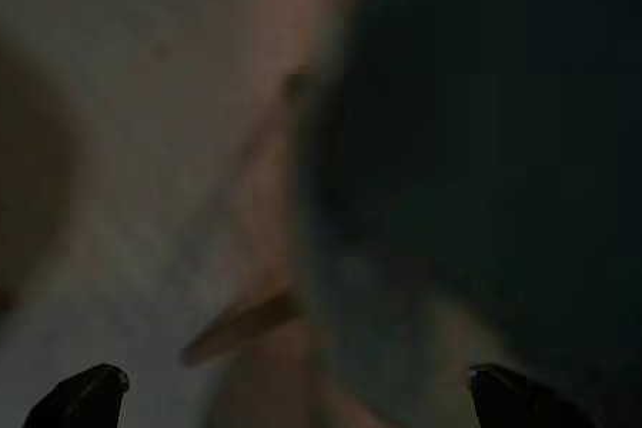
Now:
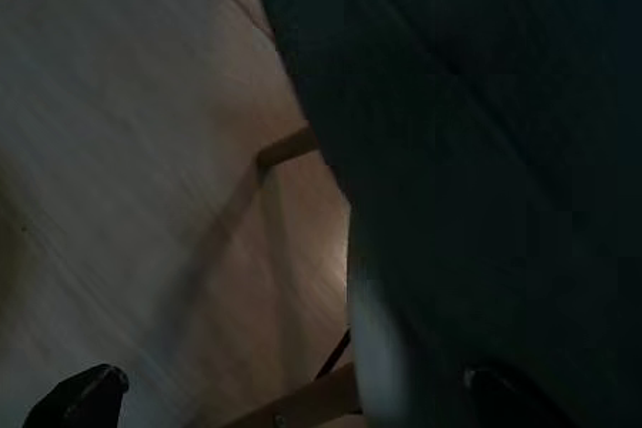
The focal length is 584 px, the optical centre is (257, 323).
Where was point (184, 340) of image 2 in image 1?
[213, 249]
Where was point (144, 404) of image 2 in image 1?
[178, 302]
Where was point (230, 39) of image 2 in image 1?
out of view
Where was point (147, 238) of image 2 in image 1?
[182, 161]
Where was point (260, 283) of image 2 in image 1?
[281, 200]
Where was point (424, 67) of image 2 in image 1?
moved
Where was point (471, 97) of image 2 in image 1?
moved
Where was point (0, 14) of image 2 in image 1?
out of view
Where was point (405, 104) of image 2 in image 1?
moved
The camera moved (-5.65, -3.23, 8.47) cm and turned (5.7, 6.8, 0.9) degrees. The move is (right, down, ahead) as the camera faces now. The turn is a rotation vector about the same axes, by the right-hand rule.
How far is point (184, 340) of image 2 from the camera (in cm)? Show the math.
In image 1: (213, 249)
Lens distortion: small
Without the rotation = (213, 249) rotated by (-5.7, -6.8, -0.9) degrees = (142, 308)
Shift in x = 142 − 184 = -42 px
Pixels from centre = 142 − 257 = -115 px
Depth = (focal length × move right − pixels from centre × move ahead) / shift = (584 × (-5.65) − (-115) × 8.47) / (-42) = (-3299.6 − (-974.05)) / (-42) = -2325.55 / (-42) = 55.4 cm
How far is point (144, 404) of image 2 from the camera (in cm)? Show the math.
In image 1: (178, 302)
Lens distortion: small
Without the rotation = (178, 302) rotated by (-5.7, -6.8, -0.9) degrees = (106, 362)
Shift in y = 362 − 404 = -42 px
Pixels from centre = 362 − 323 = 39 px
Depth = (focal length × move down − pixels from centre × move ahead) / shift = (584 × (-3.23) − 39 × 8.47) / (-42) = (-1886.32 − 330.33) / (-42) = -2216.65 / (-42) = 52.8 cm
